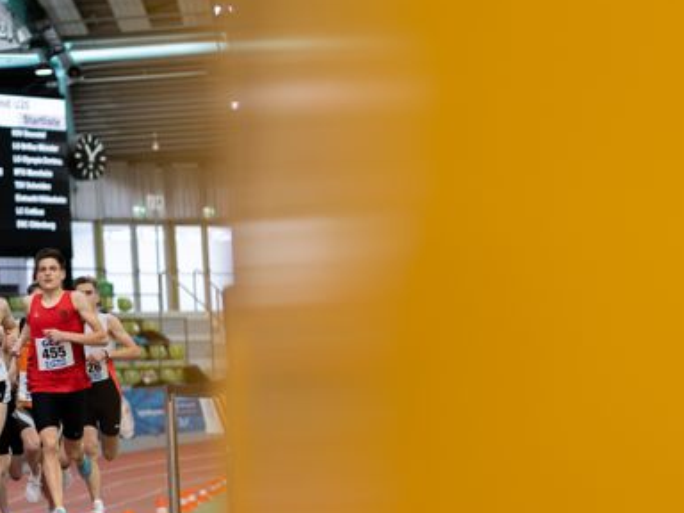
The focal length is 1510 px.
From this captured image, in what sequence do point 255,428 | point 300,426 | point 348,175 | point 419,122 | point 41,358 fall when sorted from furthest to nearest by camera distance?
point 41,358 → point 255,428 → point 300,426 → point 348,175 → point 419,122

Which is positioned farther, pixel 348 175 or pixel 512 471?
pixel 348 175

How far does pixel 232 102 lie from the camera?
1.82 metres

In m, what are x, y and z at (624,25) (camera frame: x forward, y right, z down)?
(0.67, 0.12, -0.10)

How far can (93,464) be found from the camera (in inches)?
423

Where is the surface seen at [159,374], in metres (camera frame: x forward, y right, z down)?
(31.37, -3.81, 2.47)

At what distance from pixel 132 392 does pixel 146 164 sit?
43.3ft

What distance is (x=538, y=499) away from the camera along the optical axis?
706mm

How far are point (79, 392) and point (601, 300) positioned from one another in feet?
31.7

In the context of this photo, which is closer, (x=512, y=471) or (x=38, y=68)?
(x=512, y=471)

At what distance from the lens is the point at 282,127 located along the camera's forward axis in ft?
4.57

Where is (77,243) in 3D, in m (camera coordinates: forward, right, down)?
(39.69, -6.97, -0.35)

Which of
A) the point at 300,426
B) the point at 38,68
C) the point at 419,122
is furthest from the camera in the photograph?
the point at 38,68

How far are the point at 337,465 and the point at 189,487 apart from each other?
16981 millimetres

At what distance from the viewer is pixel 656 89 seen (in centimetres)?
65

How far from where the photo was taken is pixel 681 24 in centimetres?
63

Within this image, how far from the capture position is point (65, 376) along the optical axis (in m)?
10.0

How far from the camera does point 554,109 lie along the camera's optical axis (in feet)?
2.34

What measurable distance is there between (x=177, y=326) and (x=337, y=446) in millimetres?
35481

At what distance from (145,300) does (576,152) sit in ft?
127

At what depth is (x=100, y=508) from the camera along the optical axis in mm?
10798

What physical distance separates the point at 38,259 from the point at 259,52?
28.2ft

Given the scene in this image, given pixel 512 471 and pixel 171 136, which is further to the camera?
pixel 171 136
